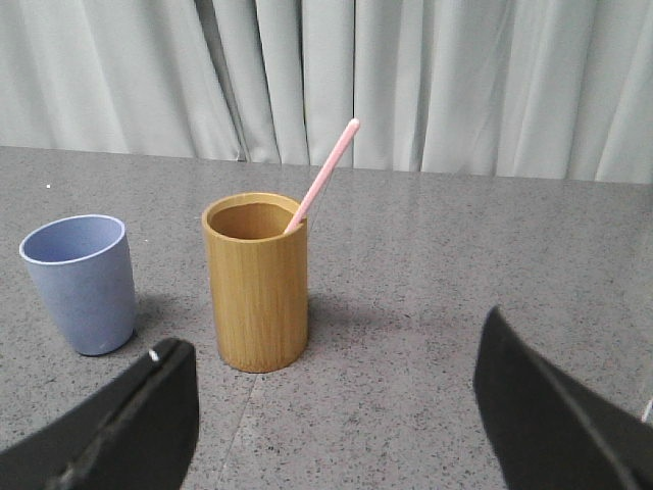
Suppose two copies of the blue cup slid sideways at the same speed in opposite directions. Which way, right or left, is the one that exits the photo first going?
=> left
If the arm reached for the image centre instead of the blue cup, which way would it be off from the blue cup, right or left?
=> right
